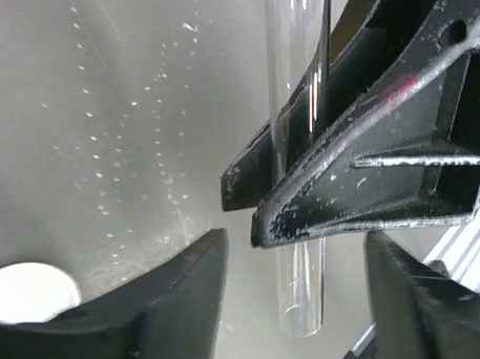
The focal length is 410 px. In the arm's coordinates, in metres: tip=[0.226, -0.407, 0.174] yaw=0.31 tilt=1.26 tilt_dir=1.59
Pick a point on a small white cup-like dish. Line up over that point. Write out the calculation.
Small white cup-like dish: pixel (20, 293)
Where the gripper would land: (293, 239)
Error right in the picture ≈ -0.062 m
Error up in the picture ≈ -0.018 m
Picture right, in the arm's axes = (cos(yaw), sin(yaw)) = (cos(0.31), sin(0.31)) = (0.952, 0.305)
Picture up, in the arm's axes = (-sin(yaw), cos(yaw)) = (-0.305, 0.952)
Move = error right * picture right + error up * picture up = -0.062 * (0.952, 0.305) + (-0.018) * (-0.305, 0.952) = (-0.054, -0.036) m
Goal = tip + move = (0.226, -0.407) + (-0.054, -0.036) = (0.172, -0.443) m
Length of the move = sqrt((-0.054)^2 + (-0.036)^2) = 0.065 m
Lined up already (within 0.02 m)? 0.065 >= 0.02, so no
